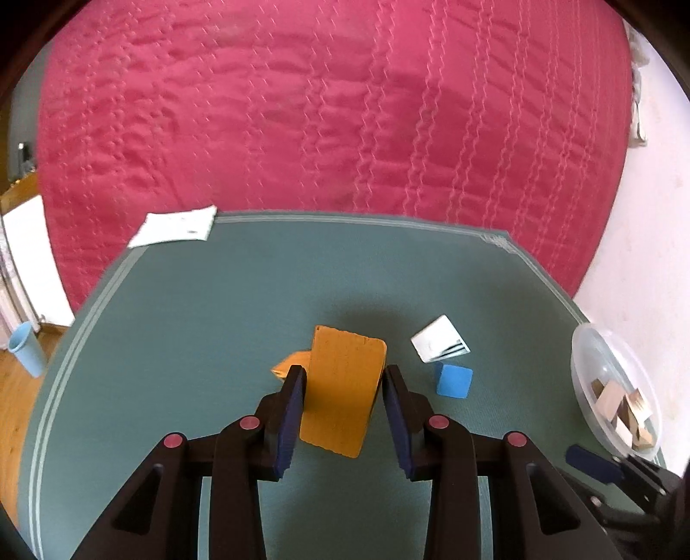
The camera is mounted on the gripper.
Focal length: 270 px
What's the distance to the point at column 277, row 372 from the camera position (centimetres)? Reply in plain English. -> In camera coordinates, the point at column 277, row 372 has a depth of 20.5 cm.
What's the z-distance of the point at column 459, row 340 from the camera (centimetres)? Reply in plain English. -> Relative to the camera, the point at column 459, row 340 sits at a depth of 22.7 cm.
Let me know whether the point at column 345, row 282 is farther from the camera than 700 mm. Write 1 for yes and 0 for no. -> 0
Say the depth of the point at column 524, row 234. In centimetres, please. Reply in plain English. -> The point at column 524, row 234 has a depth from the camera of 55.3 cm.
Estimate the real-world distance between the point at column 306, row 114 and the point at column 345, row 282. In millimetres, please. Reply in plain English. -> The direct distance between the point at column 306, row 114 and the point at column 345, row 282 works out to 303 mm.
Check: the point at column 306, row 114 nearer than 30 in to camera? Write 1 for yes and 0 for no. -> 1
